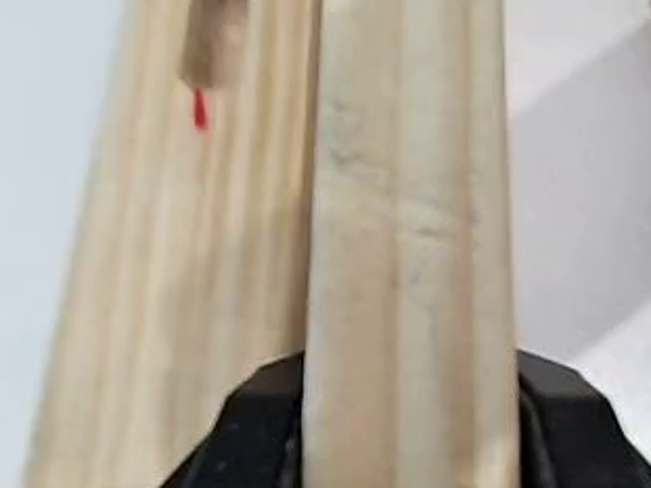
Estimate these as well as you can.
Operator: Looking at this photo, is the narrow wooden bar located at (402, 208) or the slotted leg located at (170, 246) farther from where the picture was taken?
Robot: The slotted leg
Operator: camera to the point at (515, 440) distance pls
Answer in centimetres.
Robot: Approx. 6.5 centimetres
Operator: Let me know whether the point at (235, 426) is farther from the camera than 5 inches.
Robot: No
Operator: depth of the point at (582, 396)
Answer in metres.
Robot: Approx. 0.070 metres
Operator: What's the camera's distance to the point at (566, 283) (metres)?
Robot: Approx. 0.109 metres
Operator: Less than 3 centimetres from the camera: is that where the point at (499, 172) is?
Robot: No
